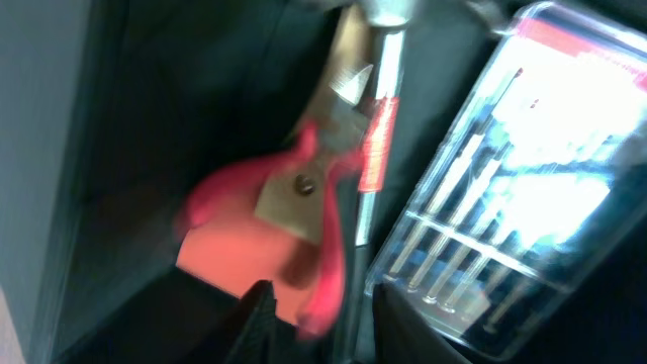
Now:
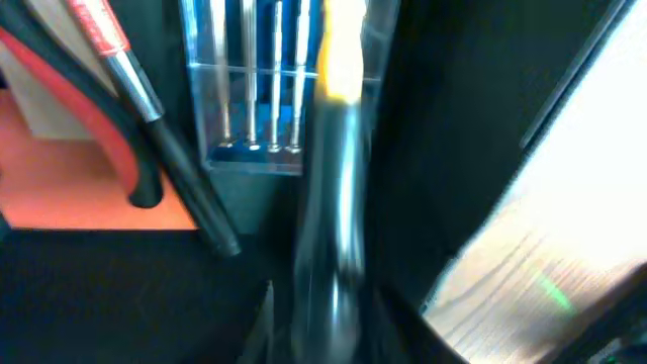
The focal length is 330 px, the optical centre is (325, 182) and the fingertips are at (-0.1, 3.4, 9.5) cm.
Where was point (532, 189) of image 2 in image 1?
out of view
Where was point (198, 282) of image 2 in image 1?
out of view
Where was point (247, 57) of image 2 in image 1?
[449, 219]
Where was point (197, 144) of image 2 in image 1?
[369, 268]
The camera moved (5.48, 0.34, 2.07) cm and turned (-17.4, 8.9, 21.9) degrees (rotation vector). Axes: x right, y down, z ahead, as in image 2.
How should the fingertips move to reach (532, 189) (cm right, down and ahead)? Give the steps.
Same point in image 1: out of view, so can't triangulate
Estimated depth ≈ 18.9 cm
Right of the camera = (x - centre x) * depth / focal length = (532 - 325) * 18.9 / 330 = 11.9 cm
Down from the camera = (y - centre y) * depth / focal length = (189 - 182) * 18.9 / 330 = 0.4 cm
Offset = (right, down, depth) - fingertips = (11.9, 0.4, 18.9) - (-0.1, 3.4, 9.5) = (12.0, -3.0, 9.4) cm
Between the fingers? no
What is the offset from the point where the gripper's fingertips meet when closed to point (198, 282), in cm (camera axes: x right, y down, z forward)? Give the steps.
Same point in image 1: out of view, so can't triangulate
Estimated depth ≈ 15.4 cm
Right of the camera = (x - centre x) * depth / focal length = (198 - 325) * 15.4 / 330 = -5.9 cm
Down from the camera = (y - centre y) * depth / focal length = (282 - 182) * 15.4 / 330 = 4.7 cm
Offset = (right, down, depth) - fingertips = (-5.9, 4.7, 15.4) - (-0.1, 3.4, 9.5) = (-5.8, 1.3, 5.9) cm
Between the fingers? no
